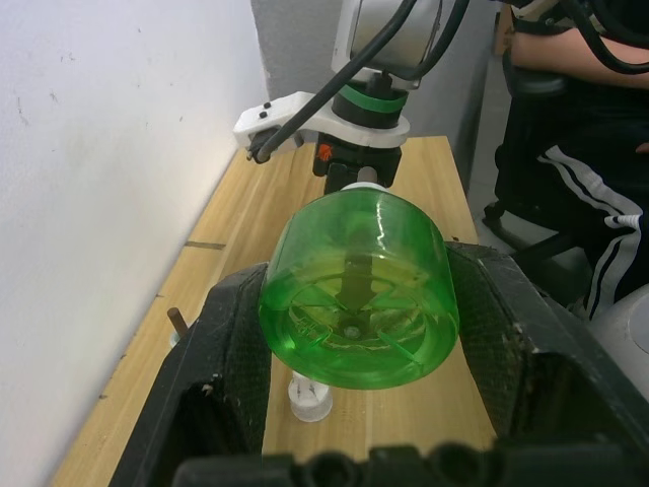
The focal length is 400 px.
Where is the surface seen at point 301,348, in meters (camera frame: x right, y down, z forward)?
(-0.005, 0.024, 0.090)

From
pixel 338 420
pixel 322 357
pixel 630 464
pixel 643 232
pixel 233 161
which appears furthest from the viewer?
pixel 643 232

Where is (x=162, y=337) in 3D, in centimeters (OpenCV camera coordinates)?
(-12.1, 7.1, 29.9)

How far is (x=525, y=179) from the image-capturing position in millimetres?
845

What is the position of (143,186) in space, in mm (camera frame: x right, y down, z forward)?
(-150, -47, 331)

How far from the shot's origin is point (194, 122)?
0.42m

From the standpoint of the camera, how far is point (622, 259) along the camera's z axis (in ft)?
2.23

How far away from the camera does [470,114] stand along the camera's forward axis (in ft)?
2.76

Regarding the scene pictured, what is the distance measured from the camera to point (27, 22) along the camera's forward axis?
223 millimetres

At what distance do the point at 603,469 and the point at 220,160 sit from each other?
479 millimetres

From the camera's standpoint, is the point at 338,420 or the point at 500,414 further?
the point at 338,420

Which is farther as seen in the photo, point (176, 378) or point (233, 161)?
point (233, 161)

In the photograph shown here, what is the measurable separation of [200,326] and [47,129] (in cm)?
23.4

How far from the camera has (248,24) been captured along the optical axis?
0.58m

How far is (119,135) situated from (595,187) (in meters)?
0.77

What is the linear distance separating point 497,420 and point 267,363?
0.05m

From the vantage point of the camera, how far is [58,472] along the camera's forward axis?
23.0 cm

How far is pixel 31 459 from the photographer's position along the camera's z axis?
227 millimetres

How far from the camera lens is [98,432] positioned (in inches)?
9.66

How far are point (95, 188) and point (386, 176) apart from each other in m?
0.20

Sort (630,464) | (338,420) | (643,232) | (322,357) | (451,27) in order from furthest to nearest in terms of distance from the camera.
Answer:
(643,232), (338,420), (451,27), (322,357), (630,464)

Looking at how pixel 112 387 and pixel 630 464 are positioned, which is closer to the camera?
pixel 630 464

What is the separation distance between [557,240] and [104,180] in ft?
2.96
